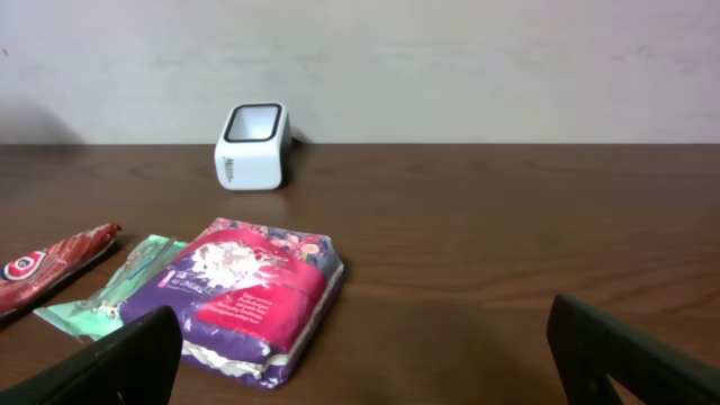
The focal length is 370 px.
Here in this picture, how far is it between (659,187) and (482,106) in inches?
9.76

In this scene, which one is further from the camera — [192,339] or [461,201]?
[461,201]

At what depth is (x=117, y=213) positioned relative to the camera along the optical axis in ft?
1.511

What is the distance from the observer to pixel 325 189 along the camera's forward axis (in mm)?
484

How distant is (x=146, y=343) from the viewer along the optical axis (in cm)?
7.9

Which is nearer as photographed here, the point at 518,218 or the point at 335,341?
the point at 335,341

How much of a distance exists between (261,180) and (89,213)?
22.3 centimetres

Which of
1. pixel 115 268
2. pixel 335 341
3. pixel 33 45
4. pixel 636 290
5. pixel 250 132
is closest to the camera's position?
pixel 335 341

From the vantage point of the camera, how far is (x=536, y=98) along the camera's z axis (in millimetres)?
536

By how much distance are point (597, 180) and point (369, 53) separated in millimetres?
354

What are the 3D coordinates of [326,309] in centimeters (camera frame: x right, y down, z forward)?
(-2.5, 9.0, 30.0)

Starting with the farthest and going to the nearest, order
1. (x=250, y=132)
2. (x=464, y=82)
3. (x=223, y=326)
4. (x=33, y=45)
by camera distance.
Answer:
(x=33, y=45)
(x=464, y=82)
(x=250, y=132)
(x=223, y=326)

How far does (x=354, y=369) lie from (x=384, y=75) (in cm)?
41.9

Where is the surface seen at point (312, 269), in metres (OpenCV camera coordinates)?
(-0.034, 0.053, 0.281)

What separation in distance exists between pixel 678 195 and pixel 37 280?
688 millimetres

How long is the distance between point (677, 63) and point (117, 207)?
2.531ft

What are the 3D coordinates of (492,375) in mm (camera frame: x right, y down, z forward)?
(95, 122, 254)

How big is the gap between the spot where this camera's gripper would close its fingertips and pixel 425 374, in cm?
19.1

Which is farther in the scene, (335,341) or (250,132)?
(250,132)

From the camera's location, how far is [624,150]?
54.2 centimetres

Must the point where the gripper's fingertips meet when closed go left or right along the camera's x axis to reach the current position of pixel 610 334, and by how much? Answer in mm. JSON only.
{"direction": "right", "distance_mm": 51}

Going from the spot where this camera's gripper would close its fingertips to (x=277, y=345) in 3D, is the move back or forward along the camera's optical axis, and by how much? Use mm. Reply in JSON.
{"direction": "forward", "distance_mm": 135}

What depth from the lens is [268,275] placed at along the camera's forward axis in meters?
0.265

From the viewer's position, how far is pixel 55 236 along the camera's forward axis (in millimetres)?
423

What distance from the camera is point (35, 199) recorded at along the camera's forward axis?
50.0cm

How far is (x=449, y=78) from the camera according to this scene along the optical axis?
1.753 feet

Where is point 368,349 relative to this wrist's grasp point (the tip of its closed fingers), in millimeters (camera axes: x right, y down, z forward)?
(9, 78, 182)
